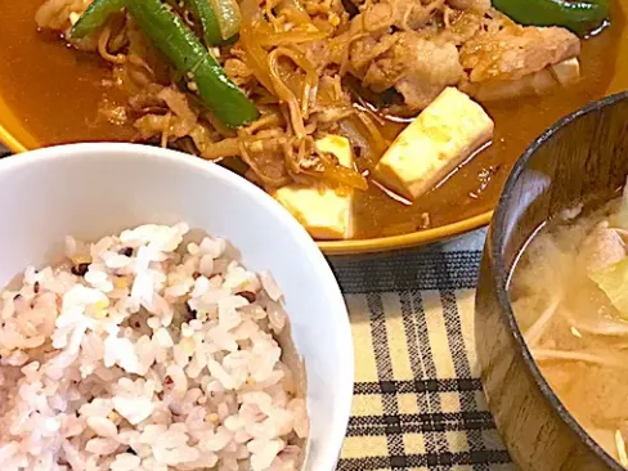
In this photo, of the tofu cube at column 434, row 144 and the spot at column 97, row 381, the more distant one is the tofu cube at column 434, row 144.
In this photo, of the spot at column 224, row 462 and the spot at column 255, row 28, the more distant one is the spot at column 255, row 28.
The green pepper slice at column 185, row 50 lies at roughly 497mm from the camera.
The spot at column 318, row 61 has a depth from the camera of 508mm.
